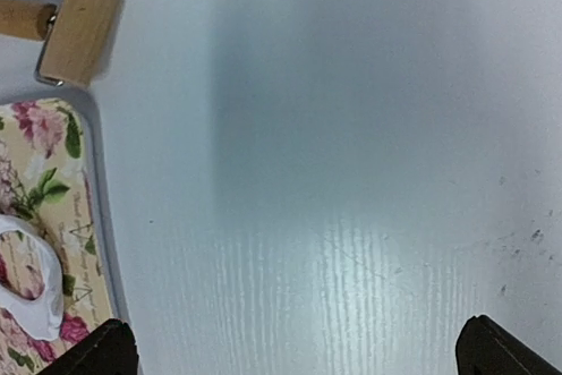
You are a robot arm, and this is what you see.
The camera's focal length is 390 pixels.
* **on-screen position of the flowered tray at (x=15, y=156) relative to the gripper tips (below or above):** Above.
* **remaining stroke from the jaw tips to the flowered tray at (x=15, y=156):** 5 in.
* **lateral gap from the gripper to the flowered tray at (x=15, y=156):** 8 in to the left.
